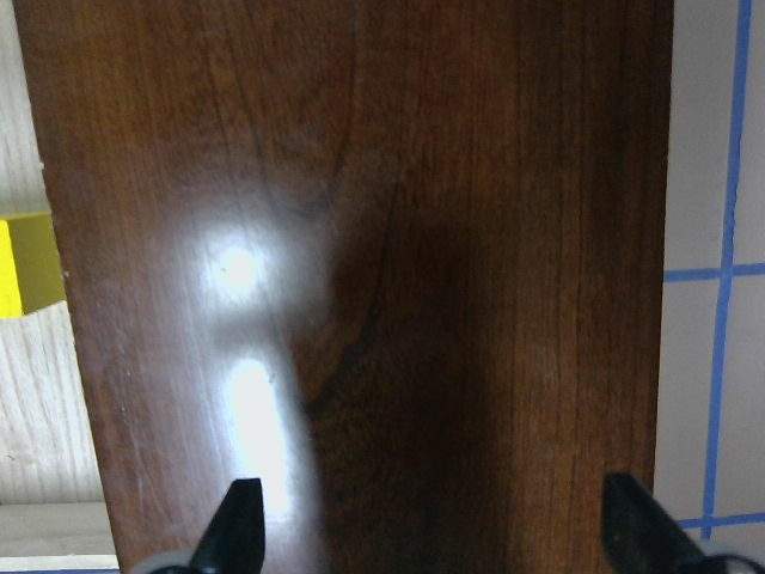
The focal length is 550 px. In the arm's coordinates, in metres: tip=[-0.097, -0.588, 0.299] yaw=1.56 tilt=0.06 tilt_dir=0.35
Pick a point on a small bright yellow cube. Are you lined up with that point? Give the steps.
Small bright yellow cube: at (30, 268)
Going straight down, the gripper lands at: (410, 383)
Gap right in the picture: about -0.192 m
Gap up in the picture: about 0.050 m
Picture right, in the arm's axes = (cos(yaw), sin(yaw)) = (cos(1.56), sin(1.56)) = (0.011, 1.000)
Picture up, in the arm's axes = (-sin(yaw), cos(yaw)) = (-1.000, 0.011)
Move = gap right * picture right + gap up * picture up = -0.192 * (0.011, 1.000) + 0.050 * (-1.000, 0.011) = (-0.052, -0.191) m
Target = tip + move = (-0.097, -0.588) + (-0.052, -0.191) = (-0.149, -0.779) m
Length of the move = sqrt((-0.052)^2 + (-0.191)^2) = 0.198 m
Lined up (within 0.02 m)? 0.198 >= 0.02, so no
